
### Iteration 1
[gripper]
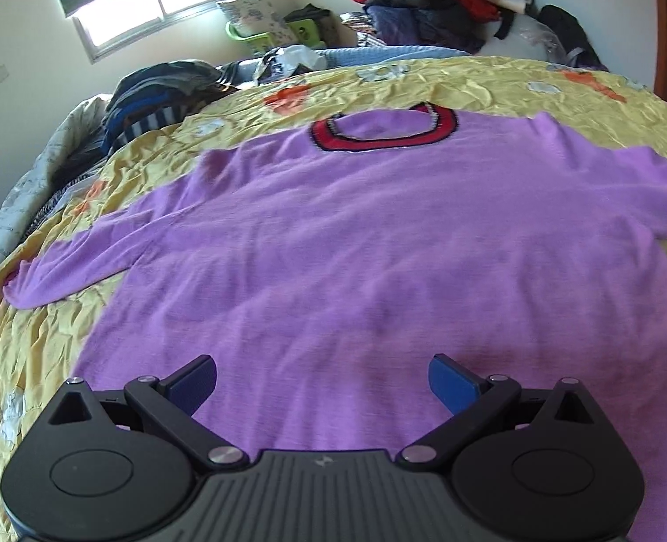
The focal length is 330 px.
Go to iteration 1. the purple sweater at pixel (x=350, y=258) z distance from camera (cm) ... 22
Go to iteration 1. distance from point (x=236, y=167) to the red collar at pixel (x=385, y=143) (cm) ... 17

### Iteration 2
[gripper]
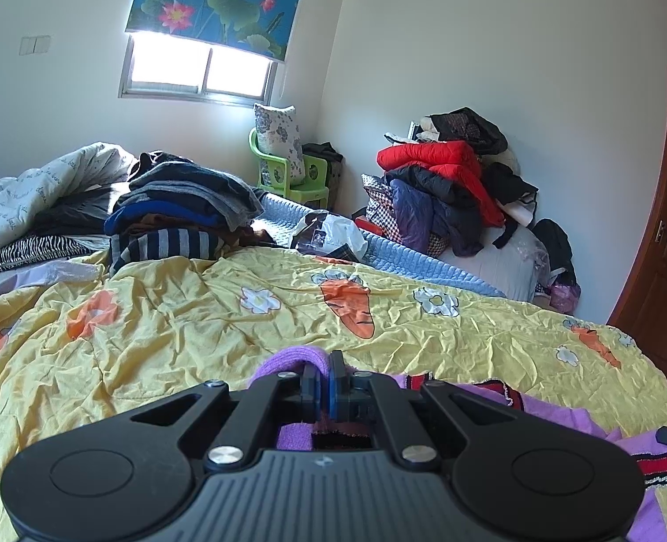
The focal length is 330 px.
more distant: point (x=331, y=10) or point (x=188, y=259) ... point (x=331, y=10)
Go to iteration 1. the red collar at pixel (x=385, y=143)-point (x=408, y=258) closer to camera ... point (x=408, y=258)
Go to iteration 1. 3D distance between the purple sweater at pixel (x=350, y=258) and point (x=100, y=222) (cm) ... 34
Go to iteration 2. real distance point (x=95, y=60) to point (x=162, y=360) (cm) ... 181
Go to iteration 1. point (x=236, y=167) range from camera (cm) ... 35
